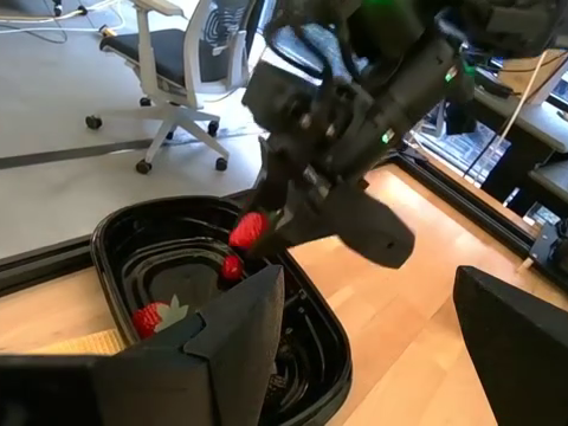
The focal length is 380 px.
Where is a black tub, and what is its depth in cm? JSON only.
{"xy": [161, 249], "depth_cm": 35.2}
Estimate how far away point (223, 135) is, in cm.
234.8
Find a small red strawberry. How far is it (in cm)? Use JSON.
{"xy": [253, 224], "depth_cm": 31.0}
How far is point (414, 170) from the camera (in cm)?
76.3
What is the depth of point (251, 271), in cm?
36.9
